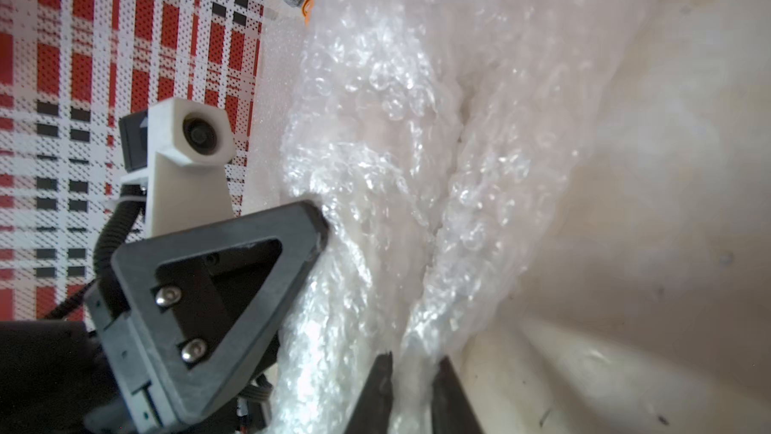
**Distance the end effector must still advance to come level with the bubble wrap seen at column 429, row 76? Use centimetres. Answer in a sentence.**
The axial distance from the jaws to the bubble wrap seen at column 429, row 76 is 3.8 centimetres.

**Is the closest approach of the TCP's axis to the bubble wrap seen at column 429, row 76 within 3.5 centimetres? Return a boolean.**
False

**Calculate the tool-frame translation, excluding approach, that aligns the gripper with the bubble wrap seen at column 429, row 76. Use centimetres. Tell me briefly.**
You'd move 0.6 centimetres to the right and 8.3 centimetres up.

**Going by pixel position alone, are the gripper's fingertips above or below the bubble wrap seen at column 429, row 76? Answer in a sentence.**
The gripper's fingertips appear below the bubble wrap seen at column 429, row 76 in the picture.

